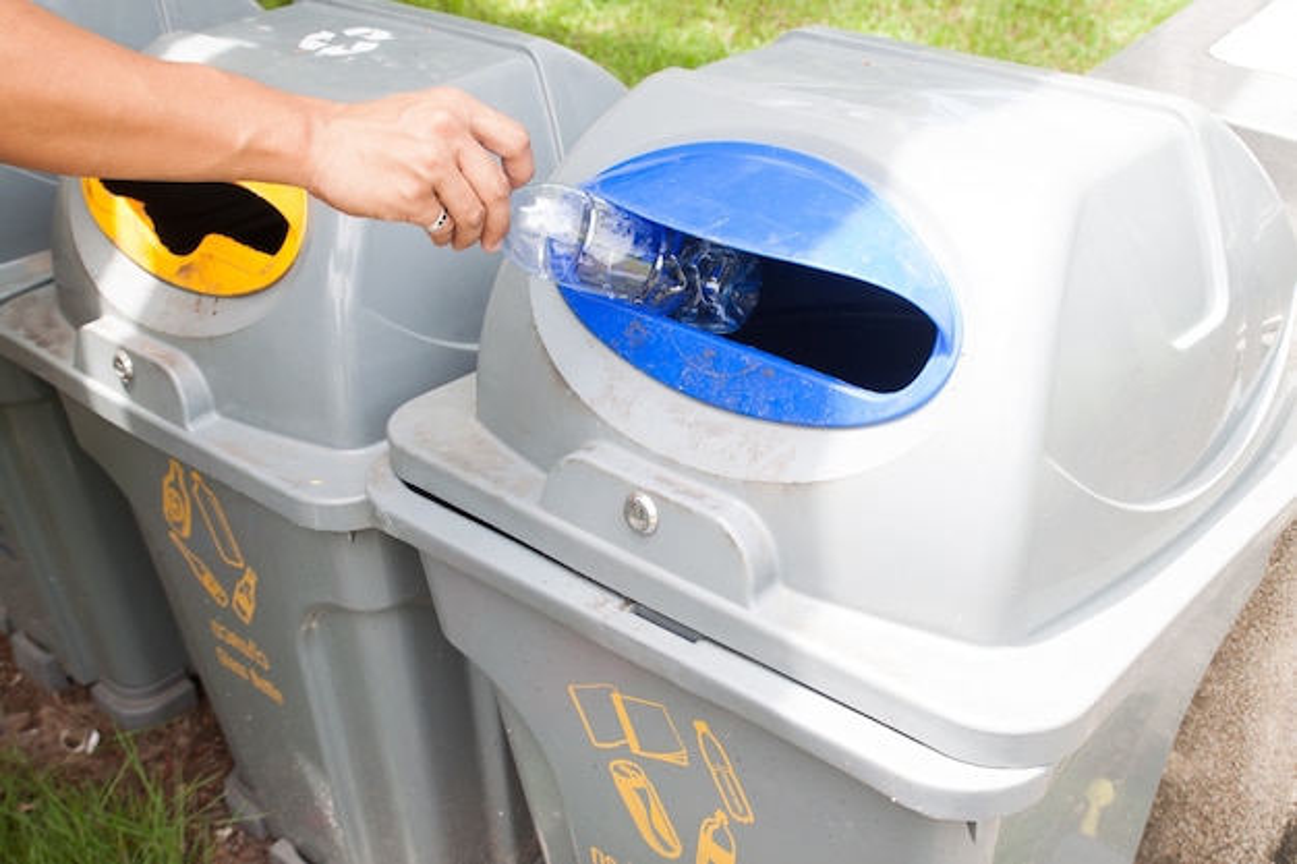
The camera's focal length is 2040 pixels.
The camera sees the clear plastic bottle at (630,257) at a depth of 65 inches.
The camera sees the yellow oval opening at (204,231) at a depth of 74 inches.
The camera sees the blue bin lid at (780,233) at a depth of 60 inches.
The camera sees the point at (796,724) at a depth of 58 inches.
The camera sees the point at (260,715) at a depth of 82 inches.
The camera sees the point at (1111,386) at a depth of 59 inches.
